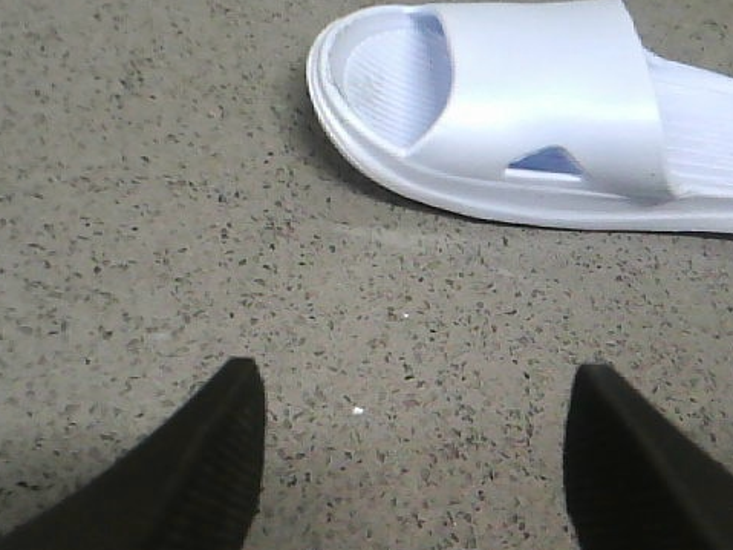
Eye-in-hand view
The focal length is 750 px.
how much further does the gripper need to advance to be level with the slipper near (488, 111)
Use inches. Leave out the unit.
6.1
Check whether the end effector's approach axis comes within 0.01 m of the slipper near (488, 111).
No.
